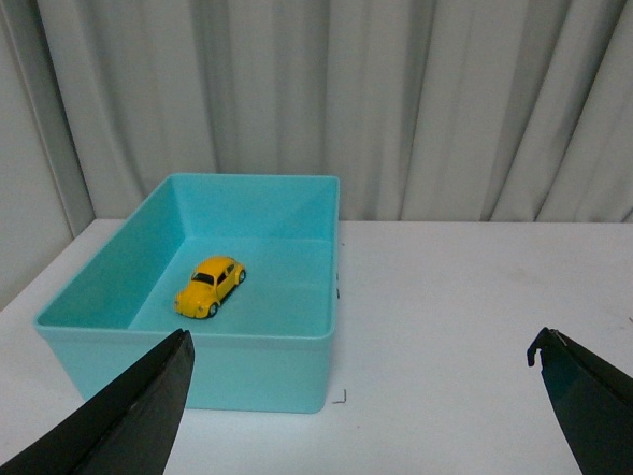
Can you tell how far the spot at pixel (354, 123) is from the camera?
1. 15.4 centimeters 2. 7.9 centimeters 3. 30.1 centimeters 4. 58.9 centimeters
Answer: 4
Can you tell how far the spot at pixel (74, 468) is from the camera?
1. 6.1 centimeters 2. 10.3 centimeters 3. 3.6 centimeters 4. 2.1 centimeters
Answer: 1
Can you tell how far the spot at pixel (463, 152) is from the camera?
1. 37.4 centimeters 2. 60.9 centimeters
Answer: 2
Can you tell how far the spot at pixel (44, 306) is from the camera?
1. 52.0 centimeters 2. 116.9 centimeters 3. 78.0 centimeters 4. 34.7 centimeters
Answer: 4
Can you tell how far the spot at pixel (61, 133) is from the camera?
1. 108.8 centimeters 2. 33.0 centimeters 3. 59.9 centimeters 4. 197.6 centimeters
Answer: 3
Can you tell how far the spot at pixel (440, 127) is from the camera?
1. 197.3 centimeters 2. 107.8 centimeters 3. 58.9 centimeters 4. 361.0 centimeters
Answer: 3
